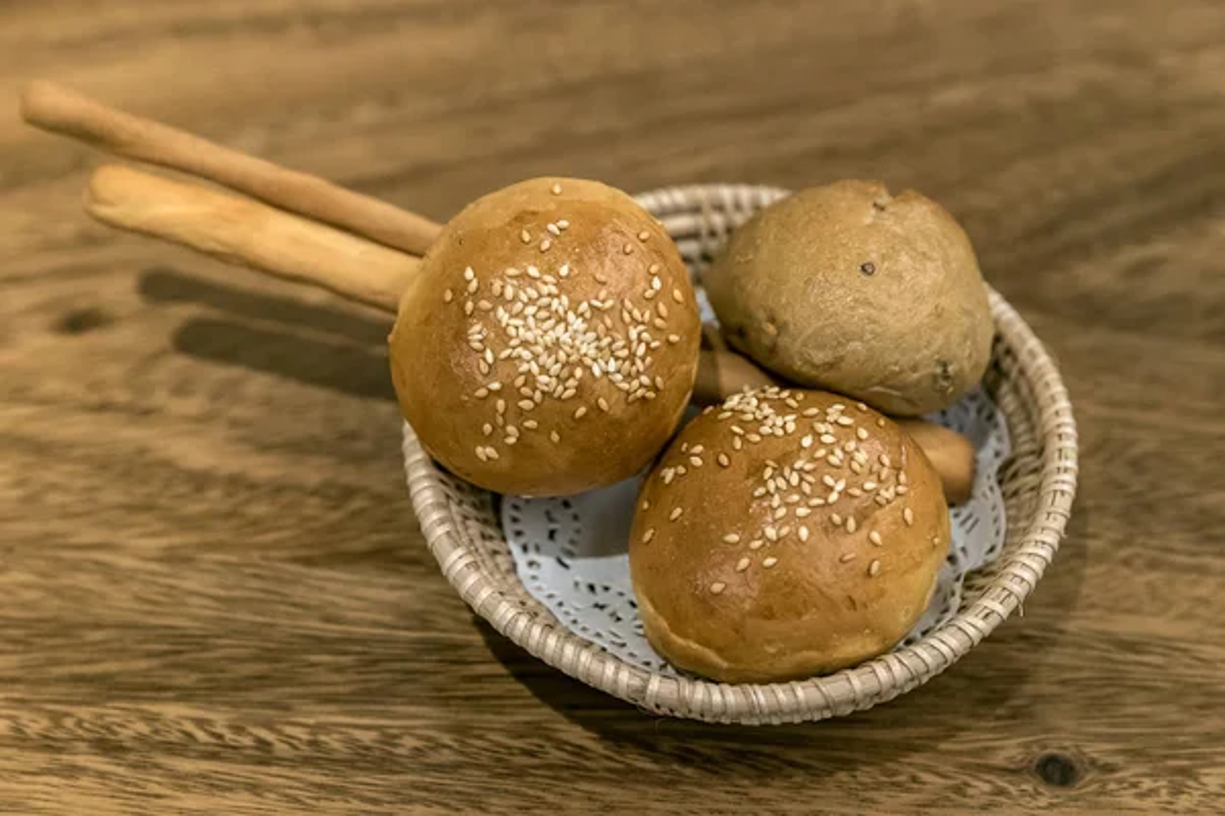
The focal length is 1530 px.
Input: How much distance lies between the white paper doily at x=605, y=519 and the sesame seed bun at x=785, y=539, point to point?
Output: 82 millimeters
Input: What's the straight distance from the wicker basket at x=827, y=694 over to the breadstick at x=221, y=168?
Output: 224 millimeters
Input: In terms of distance from the camera, does the wicker basket at x=827, y=694 exceed the white paper doily at x=605, y=519?
Output: no
Input: Between the sesame seed bun at x=785, y=539 and the breadstick at x=221, y=168, which is further from where the shot was taken?
Output: the breadstick
